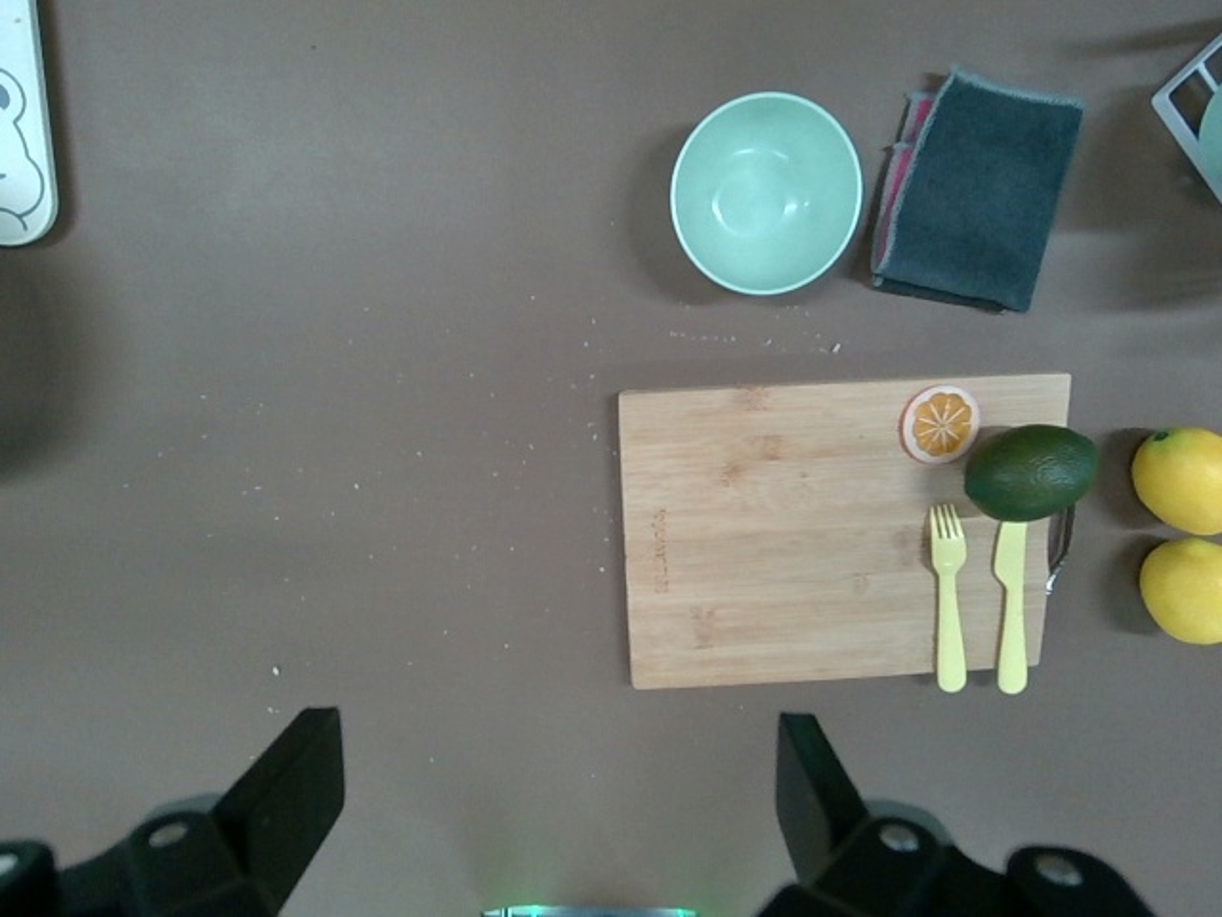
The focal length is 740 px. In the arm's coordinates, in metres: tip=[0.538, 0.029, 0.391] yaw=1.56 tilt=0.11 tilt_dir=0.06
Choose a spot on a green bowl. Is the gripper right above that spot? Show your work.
Green bowl: pixel (766, 182)
Spot straight below the gripper: (591, 422)
Gap right in the image ~ 0.120 m
Gap up in the image ~ 0.165 m
Image right, in the arm's axes = (cos(yaw), sin(yaw)) = (cos(1.56), sin(1.56)) = (0.011, 1.000)
Image up, in the arm's axes = (-sin(yaw), cos(yaw)) = (-1.000, 0.011)
Move = gap right * image right + gap up * image up = 0.120 * (0.011, 1.000) + 0.165 * (-1.000, 0.011) = (-0.164, 0.122) m
Goal = tip + move = (0.538, 0.029) + (-0.164, 0.122) = (0.374, 0.151) m
Length of the move = sqrt((-0.164)**2 + 0.122**2) = 0.204 m
Lined up (within 0.02 m)? 0.204 >= 0.02, so no
